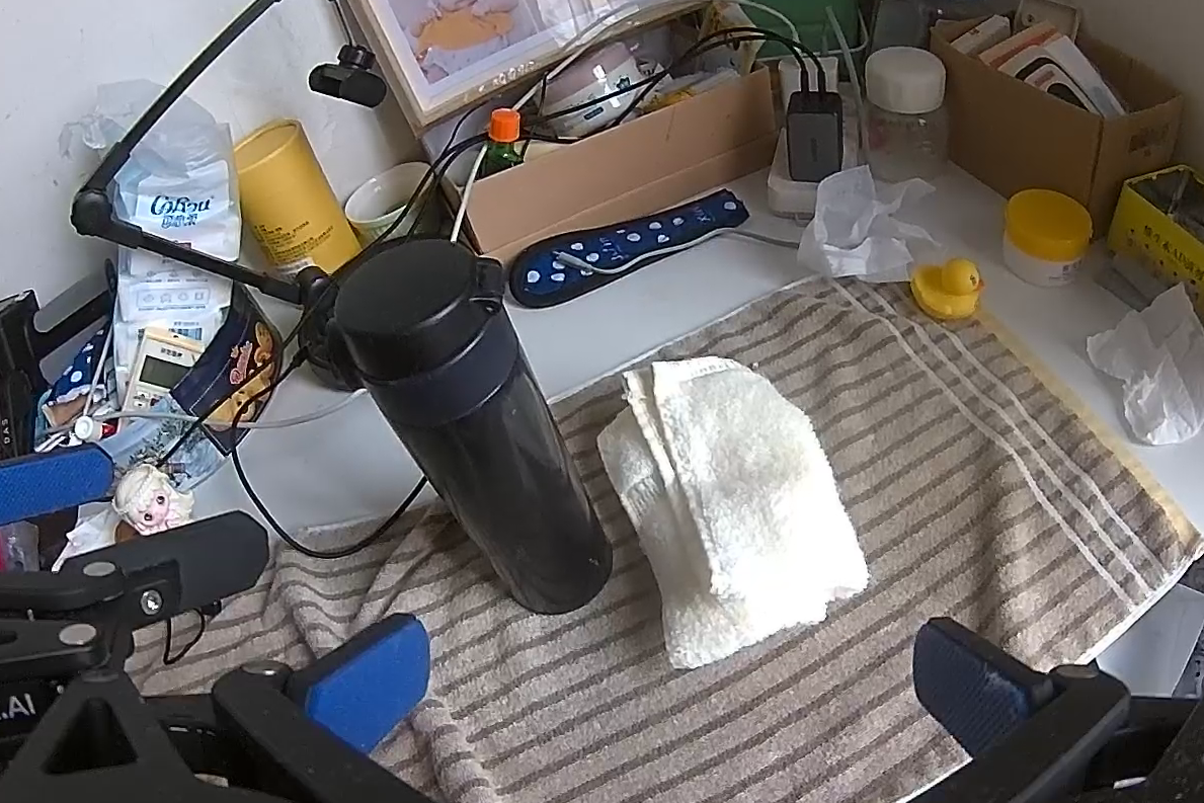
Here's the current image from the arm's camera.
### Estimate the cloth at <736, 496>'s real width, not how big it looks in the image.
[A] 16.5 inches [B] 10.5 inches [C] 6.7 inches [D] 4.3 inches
D

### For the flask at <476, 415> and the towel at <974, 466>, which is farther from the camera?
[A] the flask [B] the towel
B

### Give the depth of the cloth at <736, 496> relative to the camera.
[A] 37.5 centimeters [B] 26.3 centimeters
A

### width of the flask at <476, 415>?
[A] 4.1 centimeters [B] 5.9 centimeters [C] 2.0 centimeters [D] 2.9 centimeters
B

